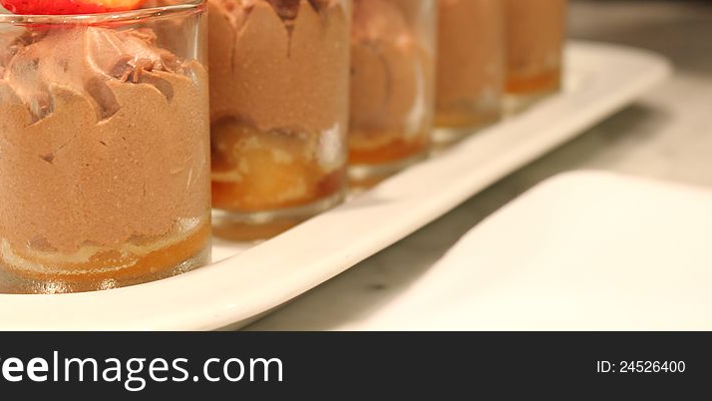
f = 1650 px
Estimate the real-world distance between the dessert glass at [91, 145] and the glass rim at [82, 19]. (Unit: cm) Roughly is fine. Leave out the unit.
3

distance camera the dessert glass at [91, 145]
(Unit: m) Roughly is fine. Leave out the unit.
0.40

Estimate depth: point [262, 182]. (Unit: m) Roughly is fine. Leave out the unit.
0.47

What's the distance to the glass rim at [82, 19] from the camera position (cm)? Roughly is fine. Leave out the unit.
40

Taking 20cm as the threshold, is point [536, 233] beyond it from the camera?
yes

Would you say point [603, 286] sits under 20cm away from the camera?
no

